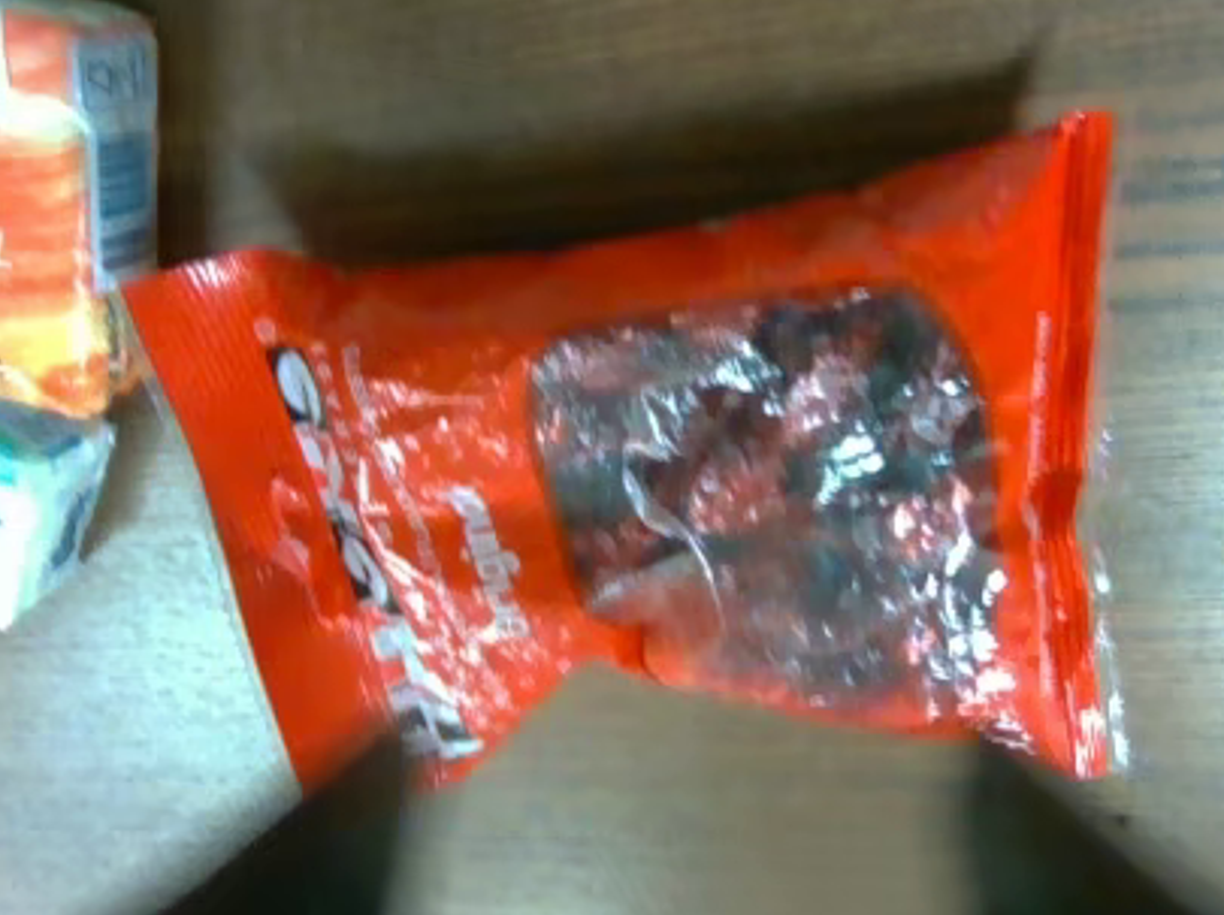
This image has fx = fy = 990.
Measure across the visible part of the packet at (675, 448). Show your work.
True size ≈ 14.7 cm
Endpoints: (196, 453), (1087, 445)
Size in the image = √((1087 − 196)² + (453 − 445)²) = 891 px
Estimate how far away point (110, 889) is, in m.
0.293
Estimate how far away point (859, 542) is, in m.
0.141
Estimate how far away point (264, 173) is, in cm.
18.3
